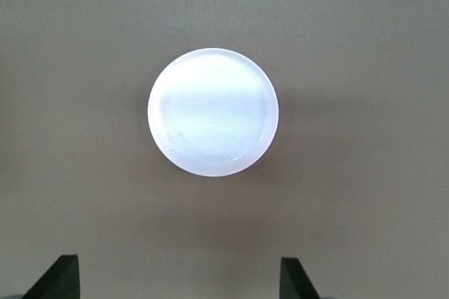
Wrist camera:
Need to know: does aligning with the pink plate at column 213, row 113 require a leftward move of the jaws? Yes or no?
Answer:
no
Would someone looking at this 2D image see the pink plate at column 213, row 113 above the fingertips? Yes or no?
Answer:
Yes.
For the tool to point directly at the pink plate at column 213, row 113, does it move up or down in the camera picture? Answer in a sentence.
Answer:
Shift up.
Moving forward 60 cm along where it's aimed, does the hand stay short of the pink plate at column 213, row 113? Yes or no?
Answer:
no
